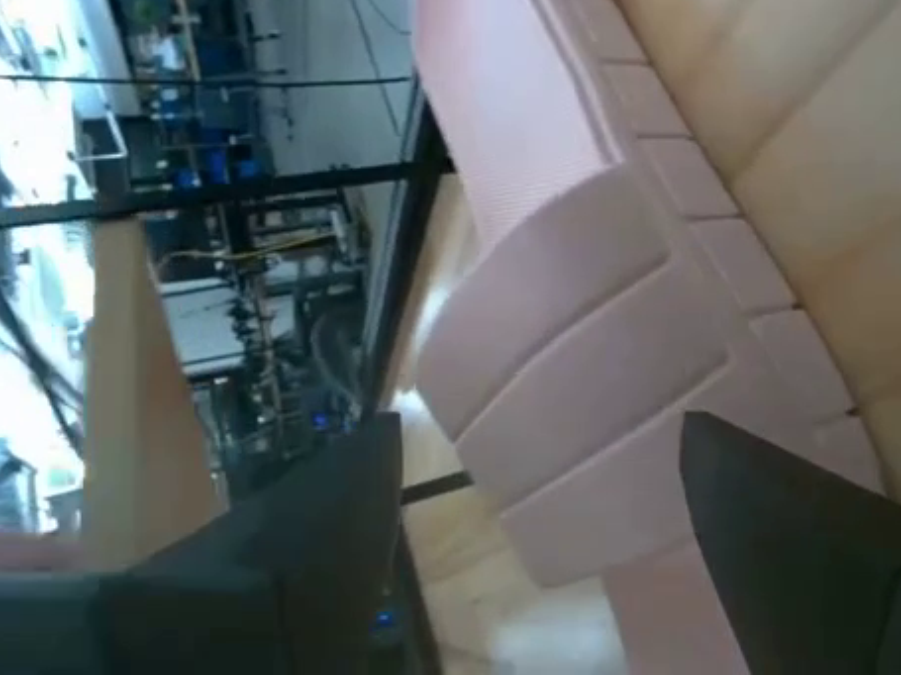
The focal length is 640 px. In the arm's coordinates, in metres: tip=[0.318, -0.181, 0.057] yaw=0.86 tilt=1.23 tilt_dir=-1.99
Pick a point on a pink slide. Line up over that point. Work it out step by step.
Pink slide: pixel (620, 321)
Where the gripper would land: (775, 370)
Error right in the image: about -0.021 m
Error up in the image: about 0.003 m
Image right, in the arm's axes = (cos(yaw), sin(yaw)) = (cos(0.86), sin(0.86)) = (0.652, 0.758)
Image up, in the arm's axes = (-sin(yaw), cos(yaw)) = (-0.758, 0.652)
Move = error right * image right + error up * image up = -0.021 * (0.652, 0.758) + 0.003 * (-0.758, 0.652) = (-0.016, -0.014) m
New position = tip + move = (0.318, -0.181) + (-0.016, -0.014) = (0.302, -0.195) m
Length of the move = sqrt((-0.016)^2 + (-0.014)^2) = 0.021 m
Lined up before the move (within 0.02 m)? 0.021 >= 0.02, so no
